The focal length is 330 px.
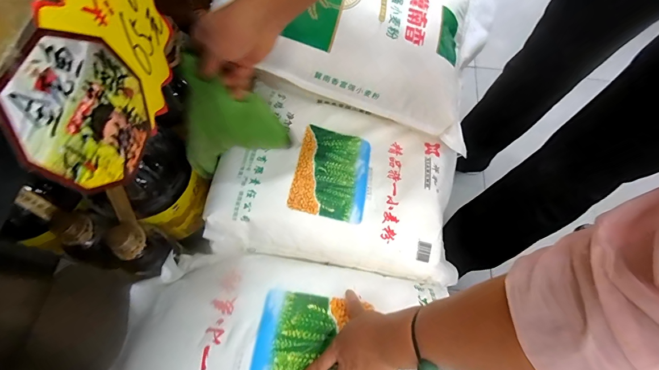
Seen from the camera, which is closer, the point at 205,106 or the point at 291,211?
the point at 205,106

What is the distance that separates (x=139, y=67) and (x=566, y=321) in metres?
0.349

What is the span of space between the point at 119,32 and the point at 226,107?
16.3 cm

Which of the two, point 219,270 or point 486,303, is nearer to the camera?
point 486,303

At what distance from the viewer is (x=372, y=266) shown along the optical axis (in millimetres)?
526

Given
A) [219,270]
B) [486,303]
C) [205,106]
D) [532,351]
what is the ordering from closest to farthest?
1. [532,351]
2. [486,303]
3. [205,106]
4. [219,270]

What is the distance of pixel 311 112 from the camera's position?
565mm

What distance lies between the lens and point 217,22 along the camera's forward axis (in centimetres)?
34.4

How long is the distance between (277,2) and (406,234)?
0.369 meters

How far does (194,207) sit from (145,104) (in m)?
0.315

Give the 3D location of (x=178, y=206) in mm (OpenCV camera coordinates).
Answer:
(-230, 32, 508)

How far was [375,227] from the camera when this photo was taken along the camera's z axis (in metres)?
0.523

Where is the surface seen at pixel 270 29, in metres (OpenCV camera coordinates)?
(-0.062, -0.164, 0.351)

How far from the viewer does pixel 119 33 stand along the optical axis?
9.35 inches

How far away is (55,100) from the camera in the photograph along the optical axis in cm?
19.6

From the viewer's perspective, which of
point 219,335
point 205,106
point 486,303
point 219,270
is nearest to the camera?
point 486,303

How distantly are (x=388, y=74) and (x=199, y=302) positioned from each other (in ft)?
1.410

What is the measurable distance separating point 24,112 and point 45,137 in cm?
1.5

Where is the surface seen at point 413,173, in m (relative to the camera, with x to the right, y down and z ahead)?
(0.145, -0.020, 0.577)

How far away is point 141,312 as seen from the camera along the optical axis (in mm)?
508

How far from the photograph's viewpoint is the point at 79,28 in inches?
8.27

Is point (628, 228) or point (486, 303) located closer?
point (628, 228)

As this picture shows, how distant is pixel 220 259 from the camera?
52.9 cm
